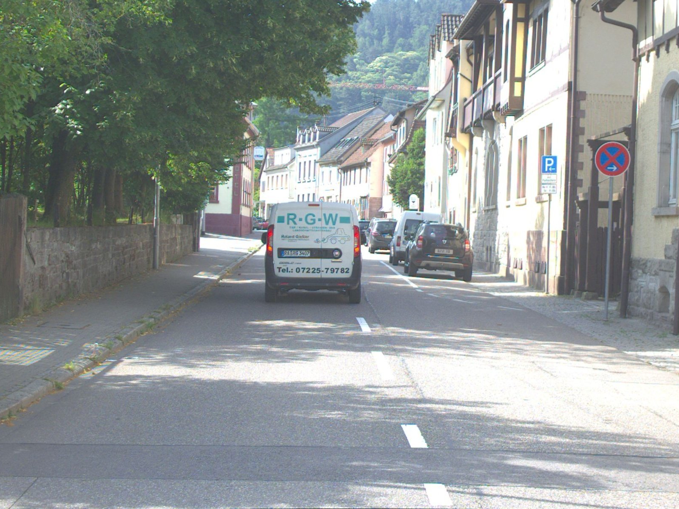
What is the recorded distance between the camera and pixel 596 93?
33328 mm

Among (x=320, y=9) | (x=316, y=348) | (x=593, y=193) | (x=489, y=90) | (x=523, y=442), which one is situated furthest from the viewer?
(x=489, y=90)

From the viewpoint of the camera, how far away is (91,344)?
1571cm

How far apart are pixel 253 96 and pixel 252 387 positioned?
16.8 metres

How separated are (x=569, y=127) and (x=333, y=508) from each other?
28.1 m

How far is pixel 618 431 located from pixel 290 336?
8037 mm

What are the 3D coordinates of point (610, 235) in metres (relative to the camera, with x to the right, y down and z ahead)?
(5.86, -0.41, 31.48)

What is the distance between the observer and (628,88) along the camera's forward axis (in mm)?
33410

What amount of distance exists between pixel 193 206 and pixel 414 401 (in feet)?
134

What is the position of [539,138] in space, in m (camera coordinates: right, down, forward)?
(5.54, -3.20, 40.32)

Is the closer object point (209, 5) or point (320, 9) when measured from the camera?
point (209, 5)

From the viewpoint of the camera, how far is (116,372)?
13.9 metres

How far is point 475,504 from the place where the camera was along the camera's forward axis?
7.82 m

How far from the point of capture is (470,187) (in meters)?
62.5

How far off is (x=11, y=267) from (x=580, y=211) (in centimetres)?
1854

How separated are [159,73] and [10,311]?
22.2 feet

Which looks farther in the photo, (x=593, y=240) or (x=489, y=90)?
(x=489, y=90)

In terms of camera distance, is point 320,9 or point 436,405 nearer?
point 436,405

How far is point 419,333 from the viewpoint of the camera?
19.3 m

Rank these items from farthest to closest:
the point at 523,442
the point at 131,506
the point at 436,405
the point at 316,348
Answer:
the point at 316,348 > the point at 436,405 > the point at 523,442 > the point at 131,506

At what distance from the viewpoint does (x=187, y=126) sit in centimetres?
2391

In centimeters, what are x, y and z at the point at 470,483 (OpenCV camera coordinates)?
(76, 131, 841)

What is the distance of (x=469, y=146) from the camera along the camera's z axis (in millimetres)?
64410
